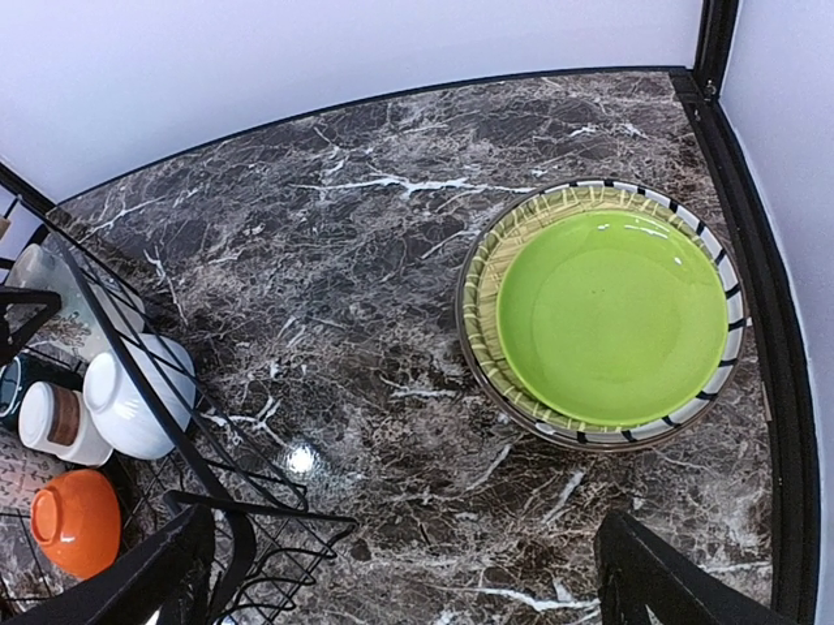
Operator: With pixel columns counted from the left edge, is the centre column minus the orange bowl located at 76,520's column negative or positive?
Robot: positive
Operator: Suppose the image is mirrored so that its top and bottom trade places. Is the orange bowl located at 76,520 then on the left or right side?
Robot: left
